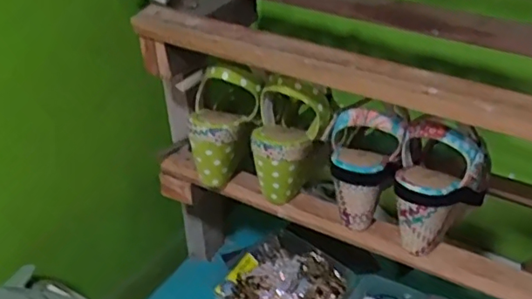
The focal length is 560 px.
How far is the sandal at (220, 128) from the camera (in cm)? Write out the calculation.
Opposite edges: (237, 66), (204, 187)
True size ≈ 14.8 cm
Apparent size = √((237 − 204)² + (187 − 66)²) = 125 px
Depth = focal length × true size / apparent size = 560 × 14.8 / 125 = 66.3 cm
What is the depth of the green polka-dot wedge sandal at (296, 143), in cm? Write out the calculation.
Opposite edges: (303, 81), (269, 201)
True size ≈ 14.0 cm
Apparent size = √((303 − 269)² + (201 − 81)²) = 125 px
Depth = focal length × true size / apparent size = 560 × 14.0 / 125 = 62.7 cm
